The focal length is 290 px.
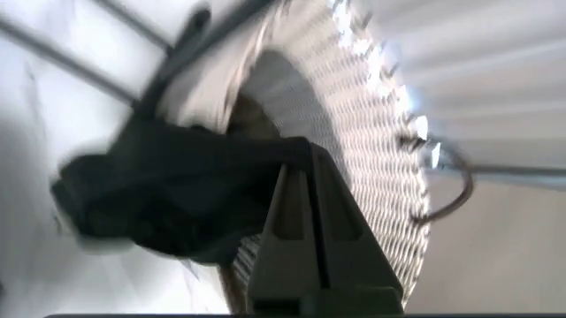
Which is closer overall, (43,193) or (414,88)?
(43,193)

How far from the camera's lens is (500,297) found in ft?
3.006

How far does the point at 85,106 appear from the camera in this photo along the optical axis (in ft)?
1.846

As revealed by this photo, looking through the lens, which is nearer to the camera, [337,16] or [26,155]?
[337,16]

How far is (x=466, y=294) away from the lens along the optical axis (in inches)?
38.22

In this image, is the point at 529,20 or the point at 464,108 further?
the point at 464,108

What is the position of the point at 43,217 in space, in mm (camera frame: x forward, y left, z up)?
(532, 444, -110)

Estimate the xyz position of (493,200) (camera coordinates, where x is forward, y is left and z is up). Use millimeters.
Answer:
(1057, -789, -153)

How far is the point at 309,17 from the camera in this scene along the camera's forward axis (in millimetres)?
391

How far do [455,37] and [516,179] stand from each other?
0.579 metres

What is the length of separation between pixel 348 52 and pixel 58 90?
532mm

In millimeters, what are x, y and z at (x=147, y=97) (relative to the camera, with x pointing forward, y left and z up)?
(619, 289, 133)

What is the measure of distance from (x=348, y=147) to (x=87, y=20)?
0.564 metres

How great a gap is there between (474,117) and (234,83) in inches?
45.71

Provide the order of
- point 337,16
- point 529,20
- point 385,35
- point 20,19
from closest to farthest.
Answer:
1. point 337,16
2. point 20,19
3. point 529,20
4. point 385,35

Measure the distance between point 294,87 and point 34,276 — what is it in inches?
23.42

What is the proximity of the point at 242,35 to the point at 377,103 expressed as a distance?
0.238 meters

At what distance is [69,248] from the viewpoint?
557 mm

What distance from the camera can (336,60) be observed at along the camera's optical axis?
43.5 centimetres

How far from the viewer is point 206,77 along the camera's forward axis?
33.4 cm

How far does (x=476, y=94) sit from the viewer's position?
40.24 inches

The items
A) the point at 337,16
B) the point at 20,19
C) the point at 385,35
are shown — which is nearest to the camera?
the point at 337,16

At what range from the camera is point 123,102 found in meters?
0.601
